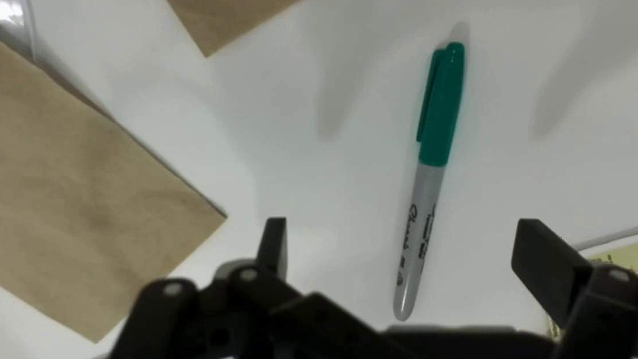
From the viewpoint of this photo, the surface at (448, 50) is 0.168 m away.
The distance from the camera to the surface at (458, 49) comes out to 0.167 m.
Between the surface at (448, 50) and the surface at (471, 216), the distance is 0.078 m.
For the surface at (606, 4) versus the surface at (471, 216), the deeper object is the surface at (471, 216).
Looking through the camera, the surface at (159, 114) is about 0.177 m away.
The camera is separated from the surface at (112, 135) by 0.177 m.
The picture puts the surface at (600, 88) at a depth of 0.178 m.
